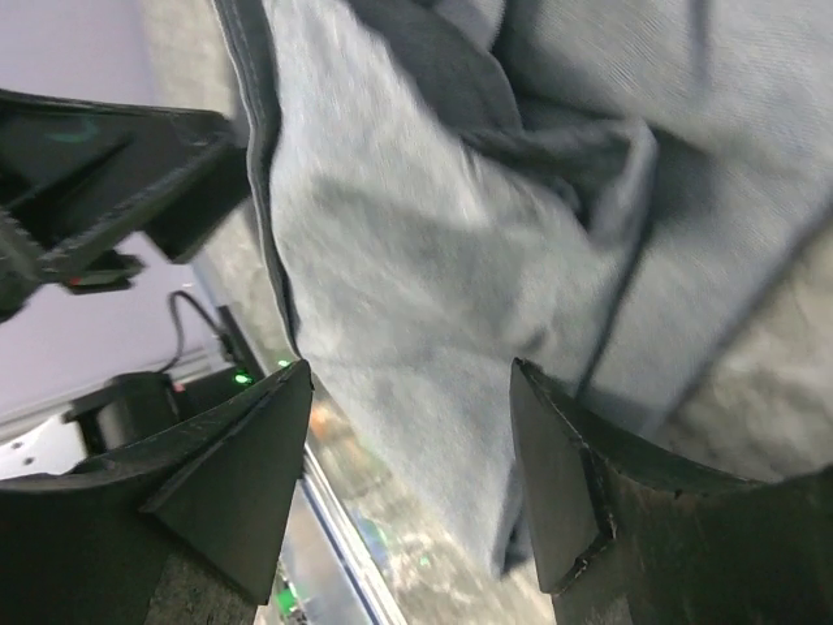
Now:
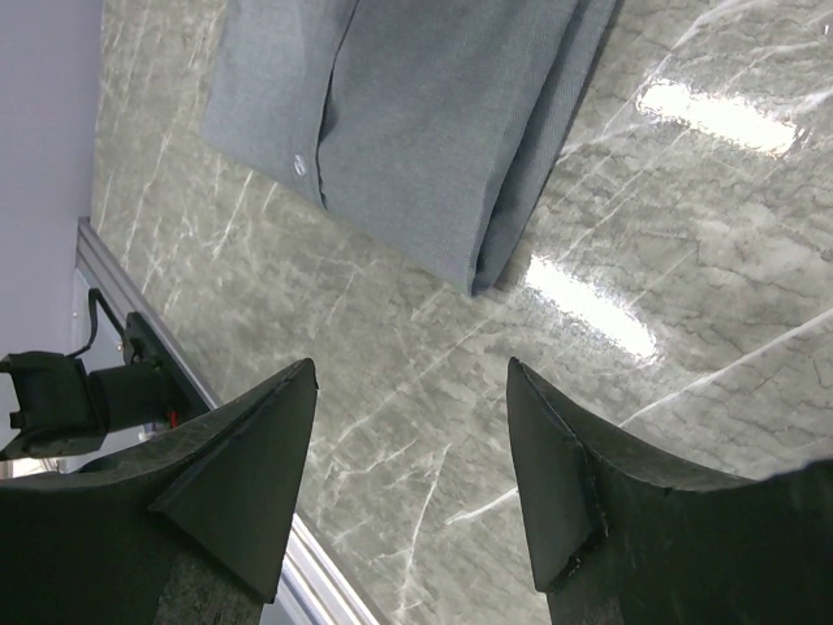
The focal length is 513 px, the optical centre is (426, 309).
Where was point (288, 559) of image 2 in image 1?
[375, 602]
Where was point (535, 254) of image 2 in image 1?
hidden
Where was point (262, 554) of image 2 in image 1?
on the gripper
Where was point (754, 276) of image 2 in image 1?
out of view
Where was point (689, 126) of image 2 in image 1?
out of view
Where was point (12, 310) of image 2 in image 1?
[133, 286]
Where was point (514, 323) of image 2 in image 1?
hidden
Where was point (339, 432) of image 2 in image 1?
[403, 532]
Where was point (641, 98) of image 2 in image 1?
out of view
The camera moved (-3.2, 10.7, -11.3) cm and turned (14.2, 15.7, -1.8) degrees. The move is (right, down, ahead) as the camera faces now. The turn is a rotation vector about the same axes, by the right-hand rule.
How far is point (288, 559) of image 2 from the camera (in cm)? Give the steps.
In image 1: (375, 602)
Lens distortion: small
Corrected for the turn = (375, 602) rotated by (-14.2, -15.7, 1.8) degrees = (181, 835)
Shift in y = 835 - 559 = 276 px
Pixels from centre = 835 - 309 = 526 px
Depth = (focal length · move down - pixels from centre · move ahead) / shift = (513 · 10.7 - 526 · (-11.3)) / 276 = (5489.1 - (-5943.8)) / 276 = 11432.9 / 276 = 41.4 cm
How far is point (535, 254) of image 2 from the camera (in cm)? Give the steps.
In image 1: hidden, so can't triangulate
Estimated depth ≈ 23.7 cm
